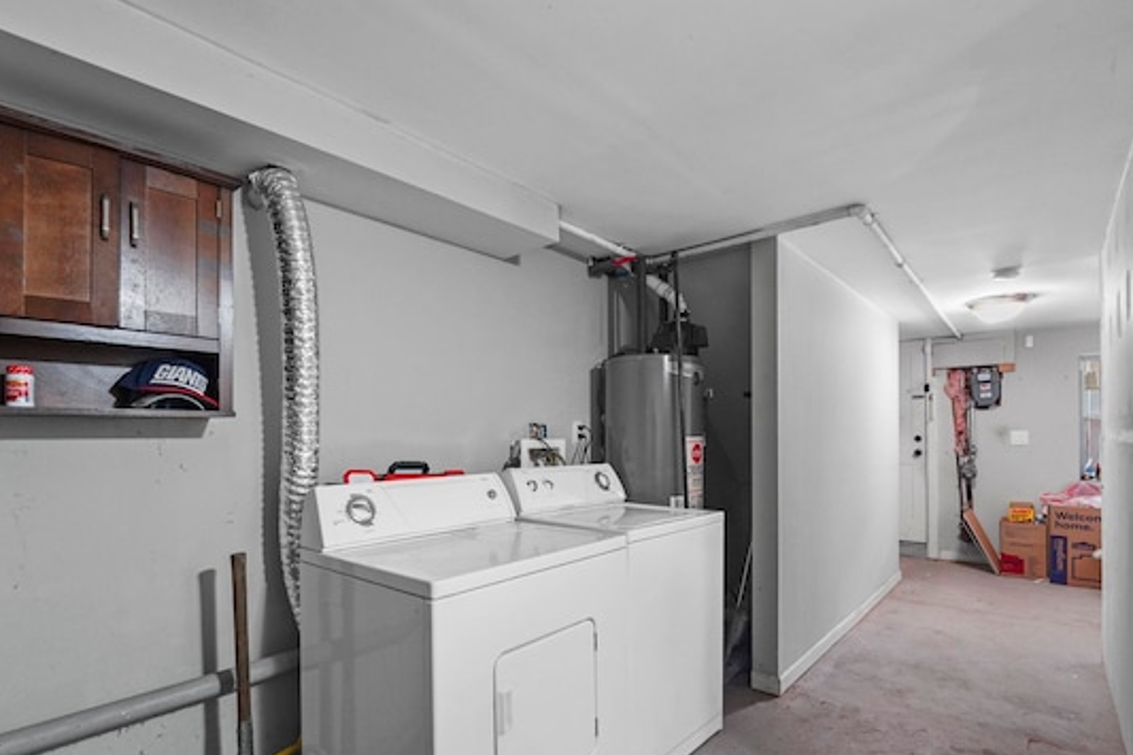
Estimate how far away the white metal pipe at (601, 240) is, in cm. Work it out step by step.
Opposite edges: (559, 222), (633, 255)
Physical span ≈ 40.7 cm
Apparent span = √((633 - 559)² + (255 - 222)²) = 81 px
Focal length ≈ 580 px
Distance = focal length × physical span / apparent span = 580 × 40.7 / 81 = 291.4 cm
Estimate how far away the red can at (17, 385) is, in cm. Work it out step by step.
Opposite edges: (19, 364), (19, 407)
Physical span ≈ 10.5 cm
Apparent span = 407 - 364 = 43 px
Distance = focal length × physical span / apparent span = 580 × 10.5 / 43 = 141.6 cm
